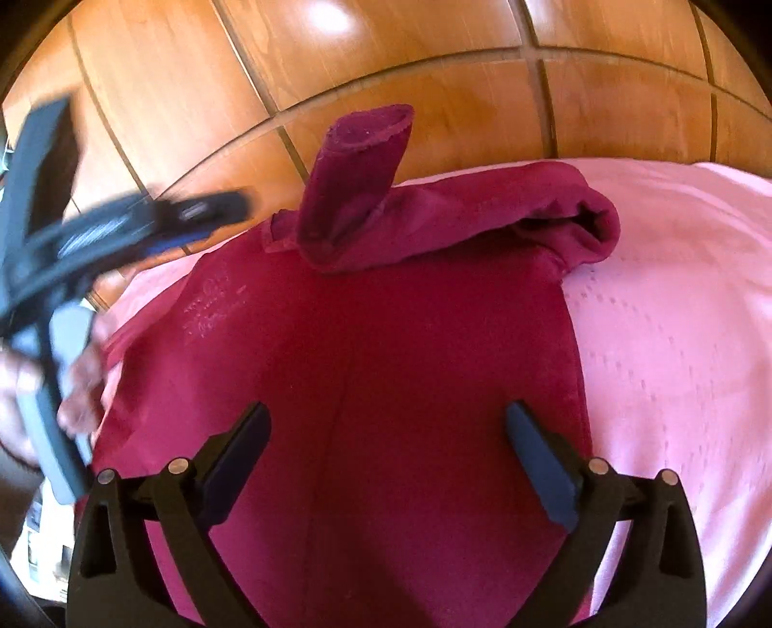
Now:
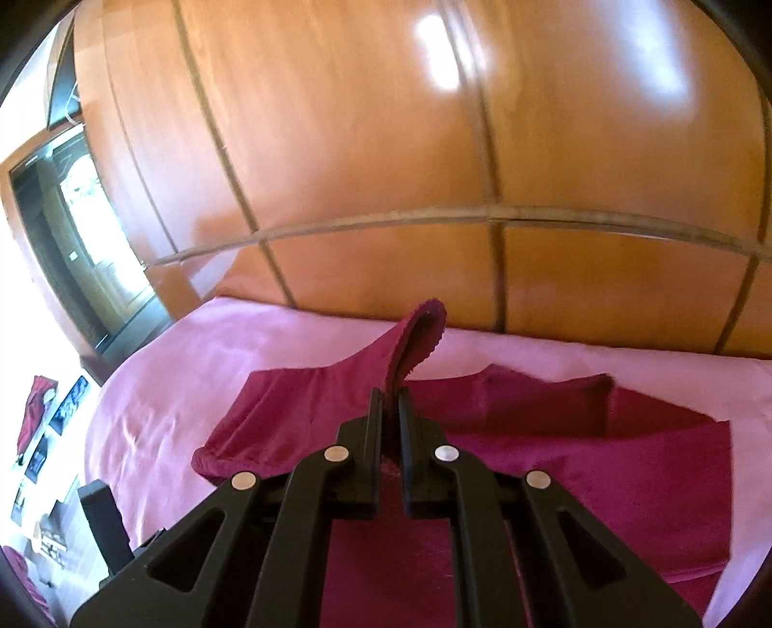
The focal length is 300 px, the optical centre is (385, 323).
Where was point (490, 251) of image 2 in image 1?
[286, 154]
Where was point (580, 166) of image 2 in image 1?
[320, 71]
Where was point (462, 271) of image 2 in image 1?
[276, 177]
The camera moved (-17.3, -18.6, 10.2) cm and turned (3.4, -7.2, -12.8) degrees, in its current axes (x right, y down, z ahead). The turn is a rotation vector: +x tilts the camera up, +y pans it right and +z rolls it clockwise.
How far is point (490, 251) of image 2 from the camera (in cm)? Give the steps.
Same point in image 1: (286, 154)
Lens distortion: too large to triangulate
Estimated depth: about 34.1 cm
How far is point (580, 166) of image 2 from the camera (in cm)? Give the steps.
Same point in image 1: (320, 71)
Lens distortion: too large to triangulate
Estimated depth: about 22.9 cm
